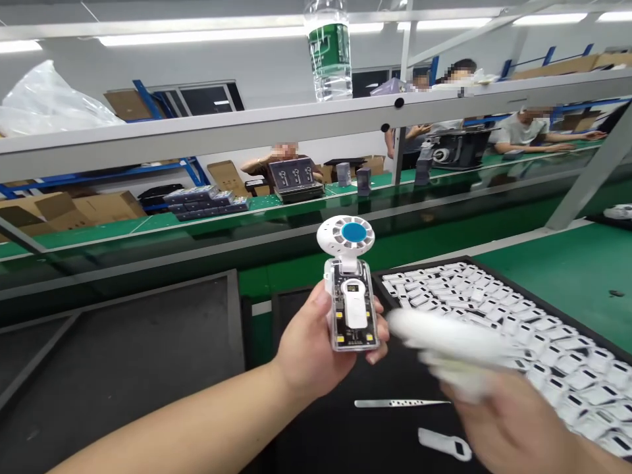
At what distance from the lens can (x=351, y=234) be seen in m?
0.216

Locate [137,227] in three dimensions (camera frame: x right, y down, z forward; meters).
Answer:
(-1.081, -0.075, 1.219)

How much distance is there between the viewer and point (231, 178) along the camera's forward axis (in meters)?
2.906

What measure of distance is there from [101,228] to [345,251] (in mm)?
1853

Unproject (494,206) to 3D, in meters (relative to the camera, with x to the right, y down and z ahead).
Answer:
(1.372, -0.310, 1.587)

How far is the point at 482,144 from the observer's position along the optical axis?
140.9 cm

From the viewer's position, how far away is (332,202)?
143.3cm

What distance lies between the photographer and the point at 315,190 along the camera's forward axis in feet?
4.010

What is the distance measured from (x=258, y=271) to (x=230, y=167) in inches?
113.14

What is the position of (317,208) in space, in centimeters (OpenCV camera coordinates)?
(0.7, -26.9, 142.8)

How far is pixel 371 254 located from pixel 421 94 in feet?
1.823

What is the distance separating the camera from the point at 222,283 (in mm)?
407

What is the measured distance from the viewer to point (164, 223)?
1.202m

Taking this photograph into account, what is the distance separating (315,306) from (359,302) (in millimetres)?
49

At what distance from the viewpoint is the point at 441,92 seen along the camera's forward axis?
0.331 meters

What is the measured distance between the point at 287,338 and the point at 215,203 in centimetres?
118.1

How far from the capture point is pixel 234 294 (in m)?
0.359
